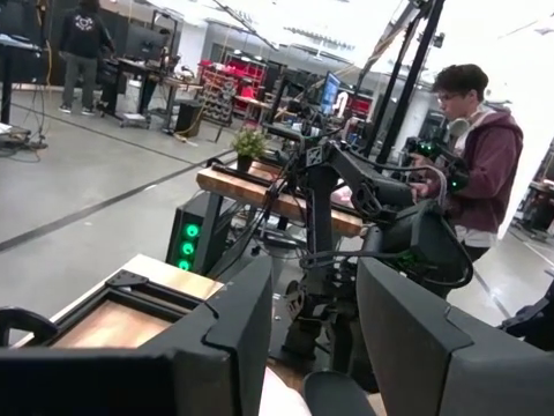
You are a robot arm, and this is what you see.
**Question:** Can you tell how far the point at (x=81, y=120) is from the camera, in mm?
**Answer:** Roughly 5296 millimeters.

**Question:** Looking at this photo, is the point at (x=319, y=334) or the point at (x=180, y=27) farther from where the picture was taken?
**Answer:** Farther: the point at (x=180, y=27)

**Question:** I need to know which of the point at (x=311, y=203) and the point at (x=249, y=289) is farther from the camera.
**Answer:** The point at (x=311, y=203) lies farther out.

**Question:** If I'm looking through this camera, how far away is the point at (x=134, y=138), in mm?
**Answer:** It's 5264 millimeters away.

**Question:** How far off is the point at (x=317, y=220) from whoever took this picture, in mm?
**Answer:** I'd estimate 608 millimeters.

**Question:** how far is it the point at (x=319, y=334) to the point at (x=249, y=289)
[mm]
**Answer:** roughly 603 millimeters

